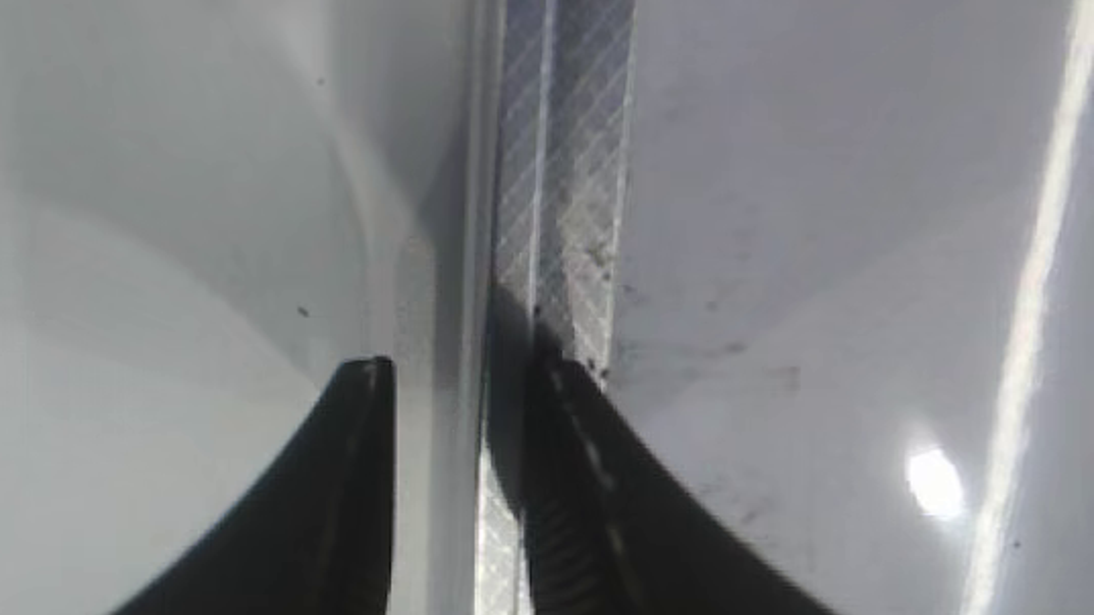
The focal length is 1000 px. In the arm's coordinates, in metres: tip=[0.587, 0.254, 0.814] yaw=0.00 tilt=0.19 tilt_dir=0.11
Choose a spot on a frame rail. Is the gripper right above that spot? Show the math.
Frame rail: pixel (575, 123)
Going straight down, the gripper lands at: (453, 432)
Offset right in the picture ≈ 0.013 m
Offset up in the picture ≈ 0.042 m
Picture right, in the arm's axes = (cos(yaw), sin(yaw)) = (cos(0.00), sin(0.00)) = (1.000, 0.000)
Picture up, in the arm's axes = (-sin(yaw), cos(yaw)) = (0.000, 1.000)
Move = offset right · picture right + offset up · picture up = 0.013 · (1.000, 0.000) + 0.042 · (0.000, 1.000) = (0.013, 0.042) m
Goal = tip + move = (0.587, 0.254) + (0.013, 0.042) = (0.600, 0.296) m
Length of the move = √(0.013² + 0.042²) = 0.044 m
Lined up (within 0.02 m)? 0.044 ≥ 0.02, so no
